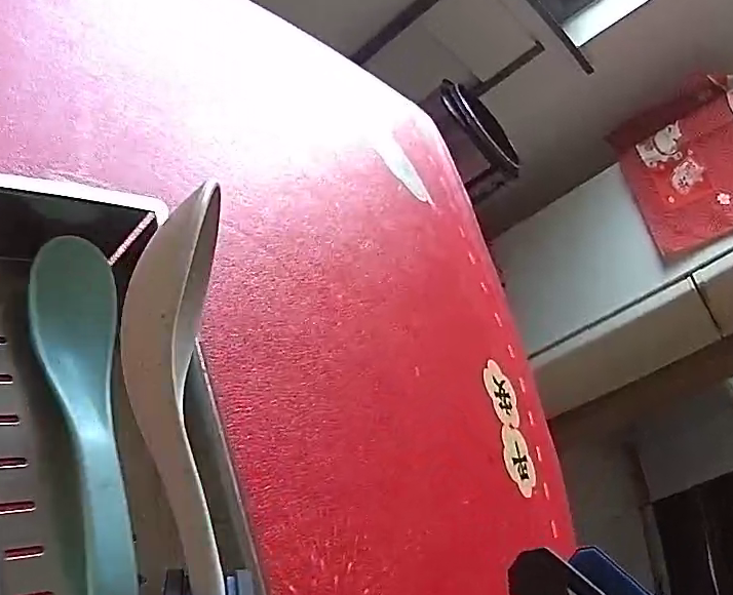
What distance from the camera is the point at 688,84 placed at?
5.428ft

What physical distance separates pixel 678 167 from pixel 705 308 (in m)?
0.40

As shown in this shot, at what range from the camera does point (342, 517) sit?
0.29 metres

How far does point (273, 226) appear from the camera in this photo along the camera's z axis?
373mm

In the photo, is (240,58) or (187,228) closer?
(187,228)

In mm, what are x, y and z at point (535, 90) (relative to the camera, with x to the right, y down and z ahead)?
(501, -595, 1706)

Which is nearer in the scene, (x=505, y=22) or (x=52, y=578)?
(x=52, y=578)

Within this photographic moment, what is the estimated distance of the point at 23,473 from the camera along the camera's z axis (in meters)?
0.18

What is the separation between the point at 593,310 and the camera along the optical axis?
1.74 meters

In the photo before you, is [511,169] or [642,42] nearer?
[511,169]

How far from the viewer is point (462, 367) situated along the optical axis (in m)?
0.47

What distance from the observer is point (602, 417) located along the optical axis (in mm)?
2204

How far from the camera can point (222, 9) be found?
494 mm

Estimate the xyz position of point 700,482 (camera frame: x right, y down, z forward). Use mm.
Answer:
(1889, 872, 3029)

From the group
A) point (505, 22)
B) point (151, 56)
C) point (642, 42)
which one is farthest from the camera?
point (642, 42)

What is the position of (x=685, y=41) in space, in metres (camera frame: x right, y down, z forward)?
(0.991, -0.795, 1.622)

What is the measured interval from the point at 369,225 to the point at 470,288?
0.435ft

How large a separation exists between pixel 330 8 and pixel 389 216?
1.05 m

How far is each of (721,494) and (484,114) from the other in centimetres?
263.0

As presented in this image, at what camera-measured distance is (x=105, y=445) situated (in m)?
0.20

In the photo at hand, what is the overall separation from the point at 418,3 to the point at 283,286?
4.153 feet

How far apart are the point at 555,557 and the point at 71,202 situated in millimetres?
204

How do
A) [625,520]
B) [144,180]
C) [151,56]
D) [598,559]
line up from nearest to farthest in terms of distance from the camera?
1. [598,559]
2. [144,180]
3. [151,56]
4. [625,520]
